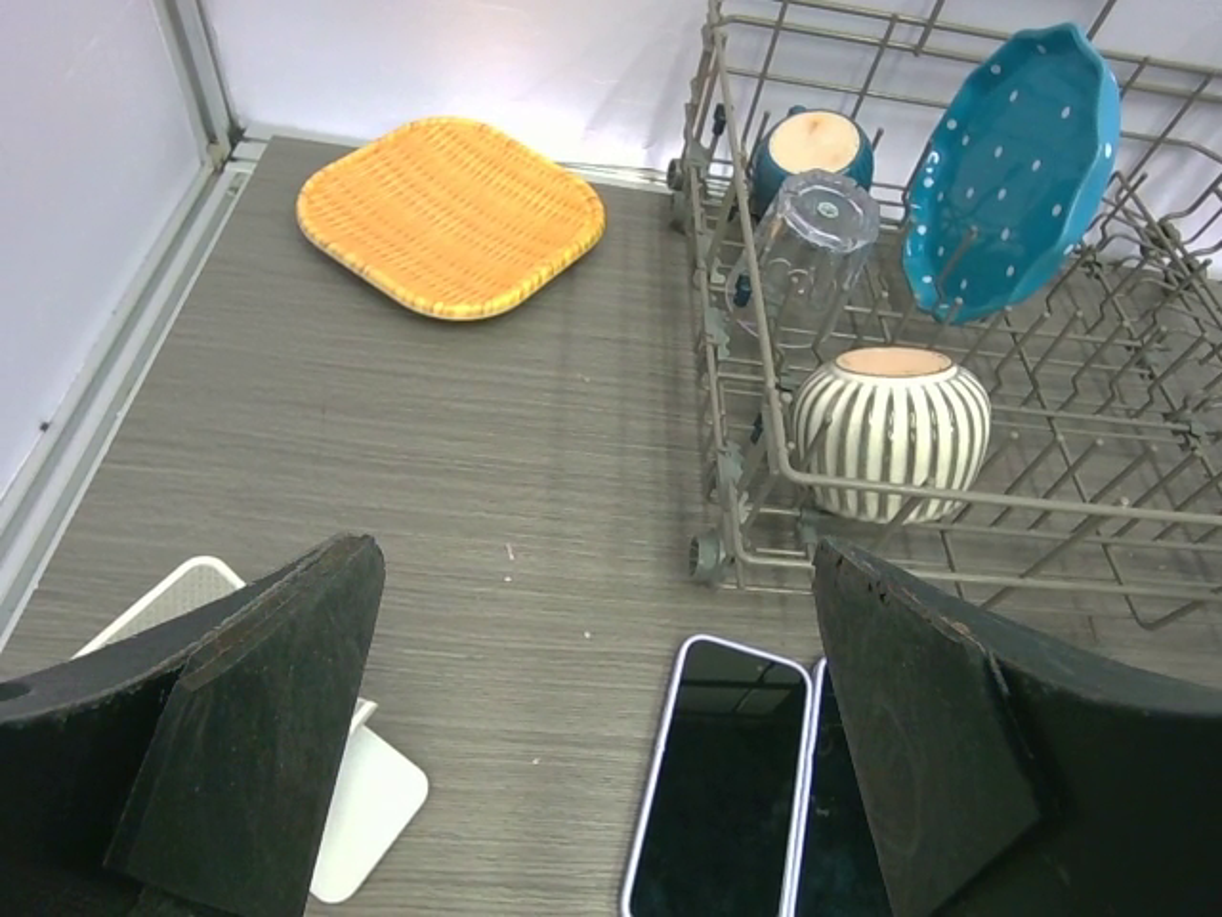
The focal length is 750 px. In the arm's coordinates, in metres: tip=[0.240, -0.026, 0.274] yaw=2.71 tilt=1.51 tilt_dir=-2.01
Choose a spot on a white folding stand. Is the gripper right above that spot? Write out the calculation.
White folding stand: pixel (363, 793)
Spot straight below the gripper: (524, 818)
Offset right in the picture ≈ -0.076 m
Offset up in the picture ≈ 0.007 m
Picture right, in the arm's axes = (cos(yaw), sin(yaw)) = (cos(2.71), sin(2.71)) = (-0.908, 0.418)
Picture up, in the arm's axes = (-sin(yaw), cos(yaw)) = (-0.418, -0.908)
Move = offset right × picture right + offset up × picture up = -0.076 × (-0.908, 0.418) + 0.007 × (-0.418, -0.908) = (0.066, -0.038) m
Target = tip + move = (0.240, -0.026) + (0.066, -0.038) = (0.306, -0.064) m
Distance to move = √(0.066² + (-0.038)²) = 0.076 m
Lined up (within 0.02 m)? 0.076 ≥ 0.02, so no
